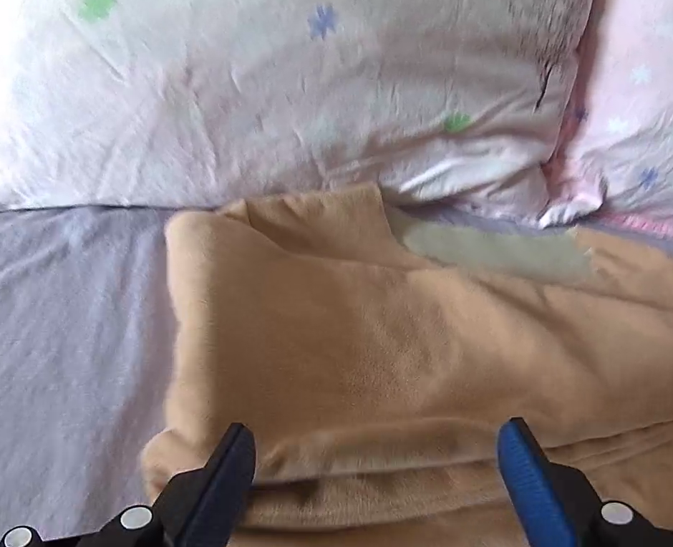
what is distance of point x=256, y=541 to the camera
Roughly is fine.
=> 13 cm
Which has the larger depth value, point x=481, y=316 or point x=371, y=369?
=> Point x=481, y=316
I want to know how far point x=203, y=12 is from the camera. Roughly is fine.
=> 21 cm
